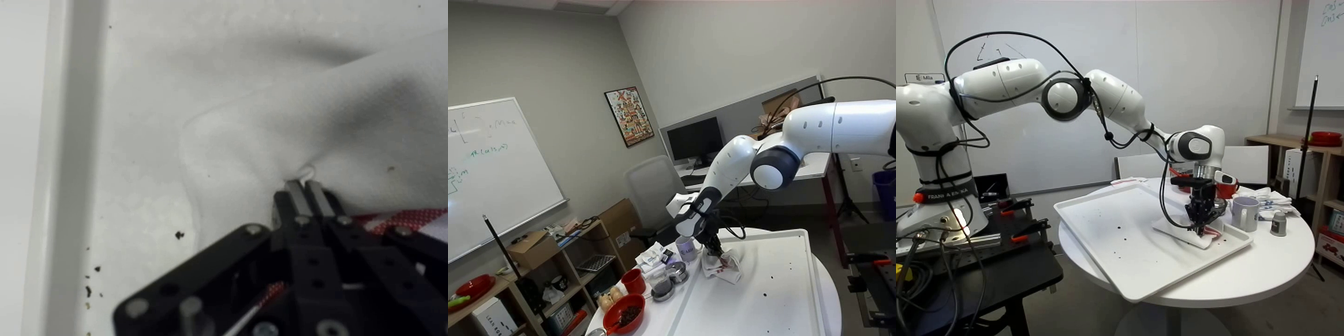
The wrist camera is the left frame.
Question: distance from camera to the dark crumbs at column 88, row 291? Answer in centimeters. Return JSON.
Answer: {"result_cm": 20.5}

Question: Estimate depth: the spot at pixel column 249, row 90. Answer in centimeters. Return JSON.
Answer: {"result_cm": 18.3}

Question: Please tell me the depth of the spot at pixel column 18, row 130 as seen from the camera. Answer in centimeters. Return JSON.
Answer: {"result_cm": 21.5}

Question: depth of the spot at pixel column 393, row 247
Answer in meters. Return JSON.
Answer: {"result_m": 0.115}

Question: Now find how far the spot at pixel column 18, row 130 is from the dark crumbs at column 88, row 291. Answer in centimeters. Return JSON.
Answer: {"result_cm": 10.7}

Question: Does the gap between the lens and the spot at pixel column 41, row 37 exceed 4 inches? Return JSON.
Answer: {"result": true}

